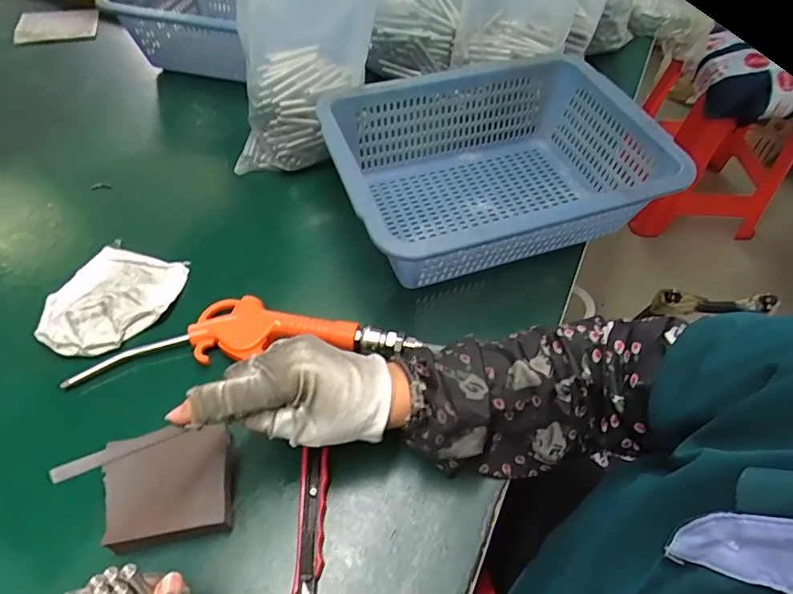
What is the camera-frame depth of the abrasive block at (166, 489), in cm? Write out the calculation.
Edges: (104, 487), (232, 487)
Real size parallel to the image plane ≈ 8.5 cm
Size in pixels = 232 − 104 = 128 px
Focal length ≈ 500 px
Distance = focal length × real size / size in pixels = 500 × 8.5 / 128 = 33.2 cm
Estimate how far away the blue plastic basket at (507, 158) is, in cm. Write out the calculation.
Edges: (350, 204), (654, 120)
Real size parallel to the image plane ≈ 31.7 cm
Size in pixels = √((654 − 350)² + (204 − 120)²) = 315 px
Distance = focal length × real size / size in pixels = 500 × 31.7 / 315 = 50.3 cm
